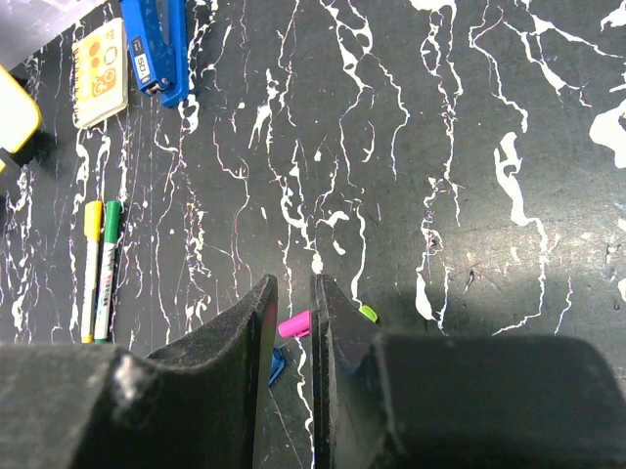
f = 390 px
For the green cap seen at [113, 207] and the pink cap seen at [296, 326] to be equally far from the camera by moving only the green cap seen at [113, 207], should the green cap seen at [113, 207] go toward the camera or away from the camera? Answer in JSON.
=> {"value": "toward the camera"}
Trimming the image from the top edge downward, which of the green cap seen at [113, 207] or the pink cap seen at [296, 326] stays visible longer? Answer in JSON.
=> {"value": "the pink cap"}
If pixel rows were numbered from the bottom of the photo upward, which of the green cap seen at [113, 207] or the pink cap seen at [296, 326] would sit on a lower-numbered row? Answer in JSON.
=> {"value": "the pink cap"}
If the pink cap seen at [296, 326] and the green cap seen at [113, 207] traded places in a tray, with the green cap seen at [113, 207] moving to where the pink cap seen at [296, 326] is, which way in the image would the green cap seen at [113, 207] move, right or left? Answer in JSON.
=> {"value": "right"}
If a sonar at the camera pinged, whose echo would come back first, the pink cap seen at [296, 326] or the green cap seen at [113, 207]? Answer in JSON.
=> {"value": "the pink cap"}
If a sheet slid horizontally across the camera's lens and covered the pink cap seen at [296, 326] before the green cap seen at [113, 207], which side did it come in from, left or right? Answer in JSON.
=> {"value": "right"}
